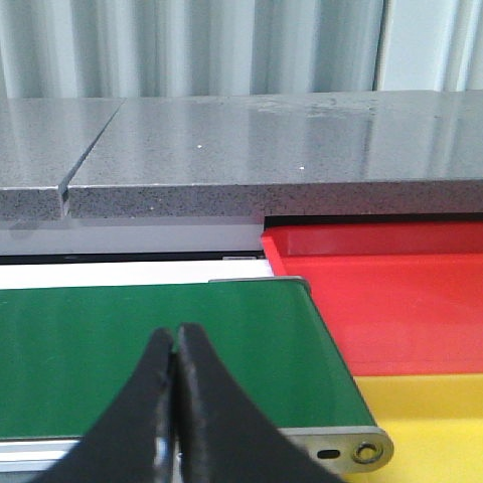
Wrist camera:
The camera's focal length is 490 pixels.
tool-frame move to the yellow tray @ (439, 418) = 17.6 cm right, 16.7 cm down, 17.6 cm forward
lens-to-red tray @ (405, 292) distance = 49.3 cm
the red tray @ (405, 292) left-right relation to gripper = Right
